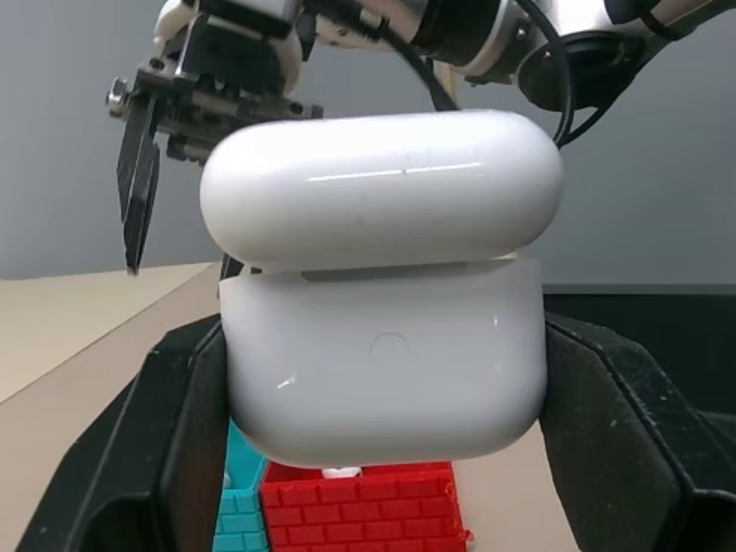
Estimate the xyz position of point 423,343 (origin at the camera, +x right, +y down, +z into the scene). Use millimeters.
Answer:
(8, 10, 87)

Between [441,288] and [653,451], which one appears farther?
[441,288]

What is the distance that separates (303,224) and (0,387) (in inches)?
17.79

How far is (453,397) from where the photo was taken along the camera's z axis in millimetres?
84

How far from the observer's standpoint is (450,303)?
8.8 cm

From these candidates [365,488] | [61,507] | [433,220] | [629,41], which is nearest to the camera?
[61,507]

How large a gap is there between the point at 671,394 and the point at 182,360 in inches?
2.34

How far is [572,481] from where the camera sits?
0.08 metres

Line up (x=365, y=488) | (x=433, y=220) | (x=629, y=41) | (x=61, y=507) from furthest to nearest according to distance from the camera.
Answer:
1. (x=629, y=41)
2. (x=365, y=488)
3. (x=433, y=220)
4. (x=61, y=507)

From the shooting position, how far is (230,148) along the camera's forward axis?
77 mm

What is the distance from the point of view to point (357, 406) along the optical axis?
0.08 metres

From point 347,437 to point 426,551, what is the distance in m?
0.15

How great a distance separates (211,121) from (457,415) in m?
0.18

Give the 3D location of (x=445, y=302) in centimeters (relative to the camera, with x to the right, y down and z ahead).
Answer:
(1.1, 0.4, 8.8)

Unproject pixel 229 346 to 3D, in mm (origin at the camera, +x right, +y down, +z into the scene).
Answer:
(-21, 11, 87)

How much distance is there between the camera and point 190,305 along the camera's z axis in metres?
0.58

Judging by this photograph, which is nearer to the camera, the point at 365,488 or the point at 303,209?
the point at 303,209

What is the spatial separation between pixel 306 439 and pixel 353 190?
0.119 ft

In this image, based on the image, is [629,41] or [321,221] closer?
[321,221]

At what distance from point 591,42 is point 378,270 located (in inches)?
12.21

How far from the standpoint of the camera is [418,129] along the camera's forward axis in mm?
78

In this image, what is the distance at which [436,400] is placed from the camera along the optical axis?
0.277 feet

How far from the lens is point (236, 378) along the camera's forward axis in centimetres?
8.6
